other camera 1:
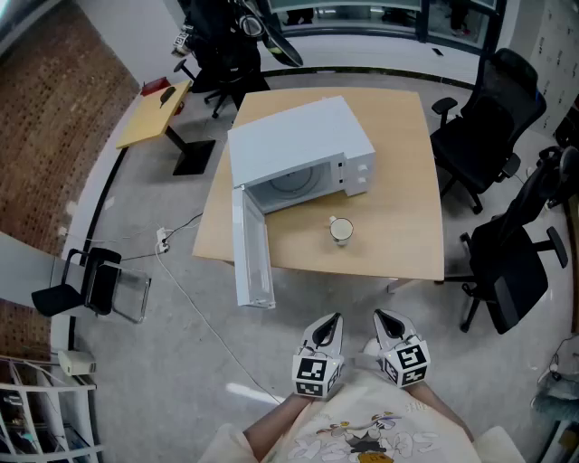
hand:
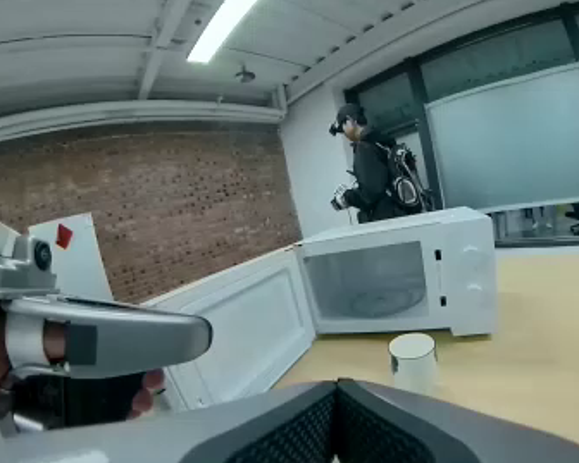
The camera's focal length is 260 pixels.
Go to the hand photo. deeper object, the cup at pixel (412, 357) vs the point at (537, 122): point at (537, 122)
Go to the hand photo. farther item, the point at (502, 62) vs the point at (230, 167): point at (230, 167)
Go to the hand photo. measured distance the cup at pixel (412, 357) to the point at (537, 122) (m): 2.22
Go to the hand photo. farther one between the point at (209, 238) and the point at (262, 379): point at (209, 238)
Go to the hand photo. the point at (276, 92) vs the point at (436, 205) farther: point at (276, 92)
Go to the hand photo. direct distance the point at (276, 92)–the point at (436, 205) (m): 2.19
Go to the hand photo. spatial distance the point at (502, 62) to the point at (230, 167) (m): 2.83
